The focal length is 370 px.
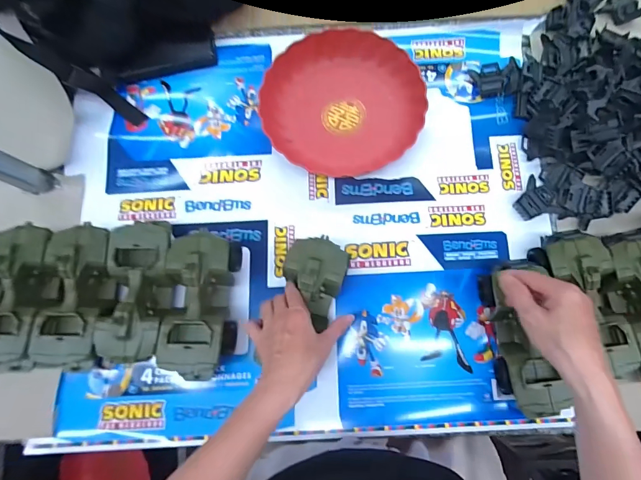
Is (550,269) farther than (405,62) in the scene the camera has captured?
No

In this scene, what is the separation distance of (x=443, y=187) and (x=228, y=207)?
329 millimetres

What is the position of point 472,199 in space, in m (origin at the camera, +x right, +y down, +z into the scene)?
(0.232, -0.062, 0.538)

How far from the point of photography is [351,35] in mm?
566

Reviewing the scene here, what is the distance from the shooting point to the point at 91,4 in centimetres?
55.9

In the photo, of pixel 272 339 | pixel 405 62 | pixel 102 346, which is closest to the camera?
pixel 272 339

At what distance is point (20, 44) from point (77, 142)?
14.0 cm

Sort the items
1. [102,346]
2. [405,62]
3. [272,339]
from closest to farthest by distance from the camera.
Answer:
1. [272,339]
2. [102,346]
3. [405,62]

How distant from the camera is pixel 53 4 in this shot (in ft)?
2.22

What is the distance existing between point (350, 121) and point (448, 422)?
0.46 meters

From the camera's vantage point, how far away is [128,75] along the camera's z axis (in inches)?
25.11

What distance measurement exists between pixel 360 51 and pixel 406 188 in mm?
228

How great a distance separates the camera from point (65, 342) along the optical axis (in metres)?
0.50

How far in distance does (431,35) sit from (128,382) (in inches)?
27.72

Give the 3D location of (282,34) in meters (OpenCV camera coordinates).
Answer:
(-0.061, -0.352, 0.641)

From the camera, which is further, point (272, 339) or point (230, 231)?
point (230, 231)

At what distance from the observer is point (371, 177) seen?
22.15 inches

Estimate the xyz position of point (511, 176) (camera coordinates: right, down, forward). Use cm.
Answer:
(29.4, -9.8, 53.8)

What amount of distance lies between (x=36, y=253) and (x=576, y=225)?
75.2cm

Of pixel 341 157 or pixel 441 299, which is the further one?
pixel 341 157

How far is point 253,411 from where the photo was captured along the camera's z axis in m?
0.35

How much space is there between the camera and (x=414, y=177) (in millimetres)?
556

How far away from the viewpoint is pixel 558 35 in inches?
21.26
